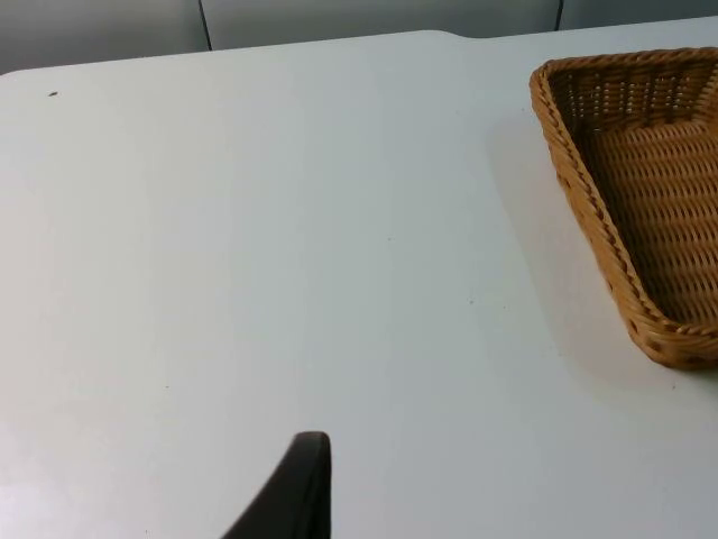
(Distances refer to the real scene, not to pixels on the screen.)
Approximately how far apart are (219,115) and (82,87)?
156mm

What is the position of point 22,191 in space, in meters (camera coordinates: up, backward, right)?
(0.077, -0.593, -0.290)

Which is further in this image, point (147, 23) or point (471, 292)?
point (147, 23)

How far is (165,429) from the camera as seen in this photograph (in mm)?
435

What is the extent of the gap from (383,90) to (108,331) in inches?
13.98

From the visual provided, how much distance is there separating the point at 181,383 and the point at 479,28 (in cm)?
55.0

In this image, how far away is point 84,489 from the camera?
410 millimetres

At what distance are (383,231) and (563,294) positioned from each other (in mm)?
146

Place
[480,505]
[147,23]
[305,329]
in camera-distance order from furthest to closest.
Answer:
[147,23]
[305,329]
[480,505]

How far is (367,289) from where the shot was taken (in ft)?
1.665

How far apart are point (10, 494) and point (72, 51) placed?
0.546m

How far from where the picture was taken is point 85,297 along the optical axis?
0.510 m

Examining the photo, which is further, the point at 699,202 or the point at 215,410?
the point at 699,202

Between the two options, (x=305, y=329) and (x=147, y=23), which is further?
(x=147, y=23)

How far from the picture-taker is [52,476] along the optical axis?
1.363 ft

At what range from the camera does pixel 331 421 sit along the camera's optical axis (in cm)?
43.5

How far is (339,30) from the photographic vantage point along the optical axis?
0.782 m

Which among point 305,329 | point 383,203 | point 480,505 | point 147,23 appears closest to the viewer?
point 480,505

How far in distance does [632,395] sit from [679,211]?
17.6cm

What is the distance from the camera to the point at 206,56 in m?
0.733

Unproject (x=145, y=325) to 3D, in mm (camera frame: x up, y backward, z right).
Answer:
(-31, -491, -154)

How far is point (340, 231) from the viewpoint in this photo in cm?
54.8

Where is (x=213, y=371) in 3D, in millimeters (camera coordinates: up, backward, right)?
(-60, -463, -100)
